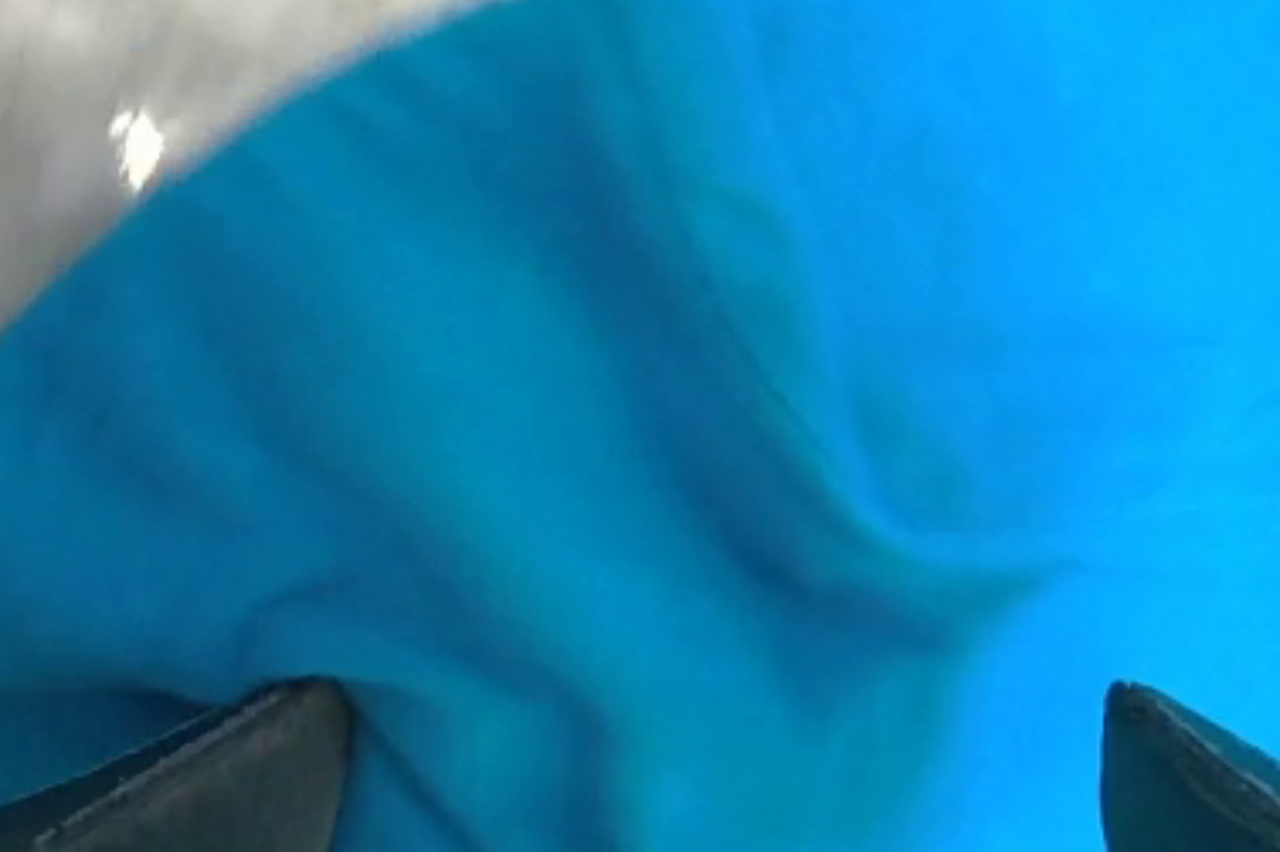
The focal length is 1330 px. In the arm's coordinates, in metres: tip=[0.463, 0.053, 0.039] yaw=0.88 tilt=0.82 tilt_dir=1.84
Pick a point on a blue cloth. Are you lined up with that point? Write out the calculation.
Blue cloth: pixel (918, 303)
Going straight down, the gripper lands at: (633, 655)
Gap right in the picture ≈ 0.043 m
Gap up in the picture ≈ 0.042 m
Picture right, in the arm's axes = (cos(yaw), sin(yaw)) = (cos(0.88), sin(0.88)) = (0.637, 0.771)
Picture up, in the arm's axes = (-sin(yaw), cos(yaw)) = (-0.771, 0.637)
Move = gap right * picture right + gap up * picture up = 0.043 * (0.637, 0.771) + 0.042 * (-0.771, 0.637) = (-0.005, 0.060) m
Target = tip + move = (0.463, 0.053) + (-0.005, 0.060) = (0.458, 0.113) m
Distance to move = sqrt((-0.005)^2 + 0.060^2) = 0.060 m
Lined up (within 0.02 m)? 0.060 >= 0.02, so no
